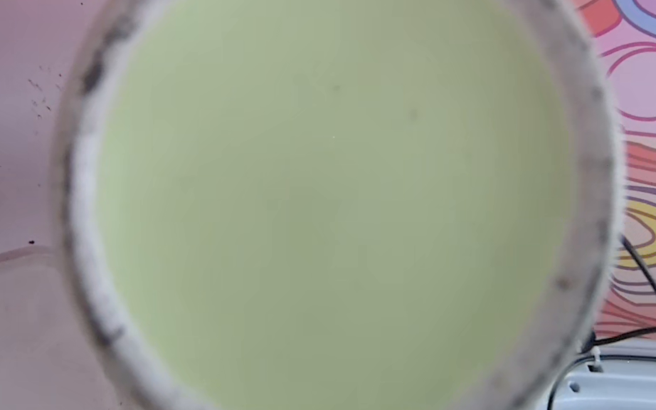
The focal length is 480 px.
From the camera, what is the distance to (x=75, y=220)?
4.9cm

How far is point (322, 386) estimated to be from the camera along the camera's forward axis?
5.4 cm

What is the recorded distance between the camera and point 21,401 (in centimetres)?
37.5

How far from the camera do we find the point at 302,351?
5.4 centimetres

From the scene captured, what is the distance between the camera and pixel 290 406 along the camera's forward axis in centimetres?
5.4

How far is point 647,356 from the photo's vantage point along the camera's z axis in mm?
347

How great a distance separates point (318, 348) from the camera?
5.4cm

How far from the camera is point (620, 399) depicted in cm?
32.3
